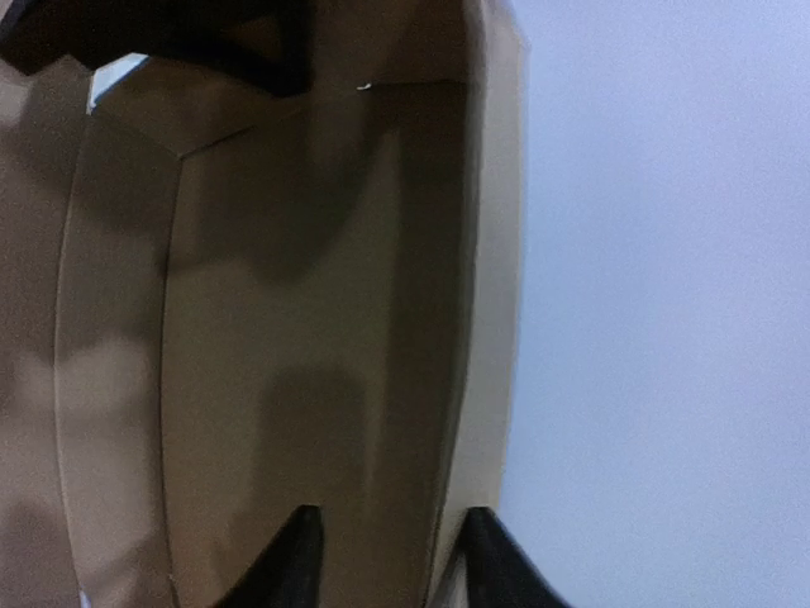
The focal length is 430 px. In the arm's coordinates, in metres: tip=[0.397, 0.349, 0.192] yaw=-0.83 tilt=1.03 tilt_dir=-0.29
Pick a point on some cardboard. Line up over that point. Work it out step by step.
Cardboard: at (266, 290)
Spot straight below the gripper: (133, 412)
Gap right in the picture ≈ 0.029 m
Gap up in the picture ≈ 0.059 m
Picture right, in the arm's axes = (cos(yaw), sin(yaw)) = (cos(-0.83), sin(-0.83)) = (0.675, -0.738)
Picture up, in the arm's axes = (-sin(yaw), cos(yaw)) = (0.738, 0.675)
Move = gap right · picture right + gap up · picture up = 0.029 · (0.675, -0.738) + 0.059 · (0.738, 0.675) = (0.063, 0.018) m
Goal = tip + move = (0.397, 0.349) + (0.063, 0.018) = (0.460, 0.367) m
Distance to move = √(0.063² + 0.018²) = 0.066 m
Lined up to begin with (within 0.02 m)? 0.066 ≥ 0.02, so no
